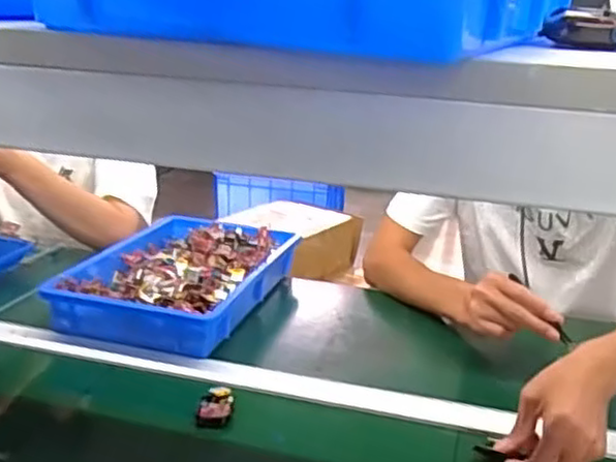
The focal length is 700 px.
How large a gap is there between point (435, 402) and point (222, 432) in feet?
0.746

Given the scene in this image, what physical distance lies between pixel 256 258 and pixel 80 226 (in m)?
0.297

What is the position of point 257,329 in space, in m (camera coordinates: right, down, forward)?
(-0.069, 0.135, 0.978)

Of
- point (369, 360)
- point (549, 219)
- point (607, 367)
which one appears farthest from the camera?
point (549, 219)

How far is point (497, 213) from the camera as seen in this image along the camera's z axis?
1052 mm

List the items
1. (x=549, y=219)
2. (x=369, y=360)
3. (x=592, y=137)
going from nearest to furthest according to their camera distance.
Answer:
(x=592, y=137)
(x=369, y=360)
(x=549, y=219)

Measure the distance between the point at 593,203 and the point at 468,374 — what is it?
676 mm

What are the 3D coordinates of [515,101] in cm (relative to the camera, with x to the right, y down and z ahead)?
(7.9, -4.9, 26.1)

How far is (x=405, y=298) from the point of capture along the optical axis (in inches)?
40.10

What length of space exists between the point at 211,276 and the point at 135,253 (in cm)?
16.4

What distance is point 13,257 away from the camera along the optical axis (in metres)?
1.044

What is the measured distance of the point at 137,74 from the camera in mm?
298

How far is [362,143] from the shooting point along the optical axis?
28.3 centimetres

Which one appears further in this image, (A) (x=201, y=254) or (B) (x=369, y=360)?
(A) (x=201, y=254)

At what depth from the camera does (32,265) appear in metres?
1.077

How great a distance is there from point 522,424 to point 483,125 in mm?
490

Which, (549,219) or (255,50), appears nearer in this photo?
(255,50)

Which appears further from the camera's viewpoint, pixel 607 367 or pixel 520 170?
pixel 607 367

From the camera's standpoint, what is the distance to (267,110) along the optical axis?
0.921 feet

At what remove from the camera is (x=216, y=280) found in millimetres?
936

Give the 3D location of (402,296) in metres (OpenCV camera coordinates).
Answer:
(0.139, 0.094, 1.021)

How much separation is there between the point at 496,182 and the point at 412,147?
0.119 feet

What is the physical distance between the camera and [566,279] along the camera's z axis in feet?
3.394
